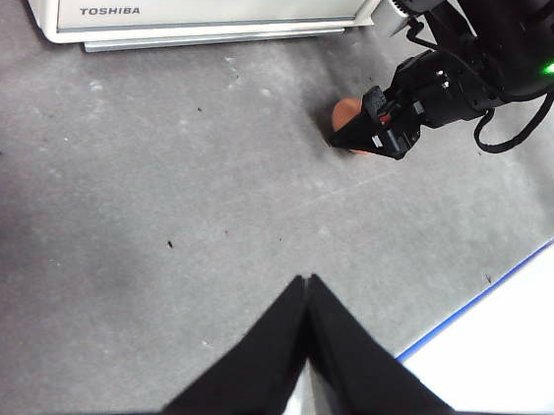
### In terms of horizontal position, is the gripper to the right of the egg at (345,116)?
no

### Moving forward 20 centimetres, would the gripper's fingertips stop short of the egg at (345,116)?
yes

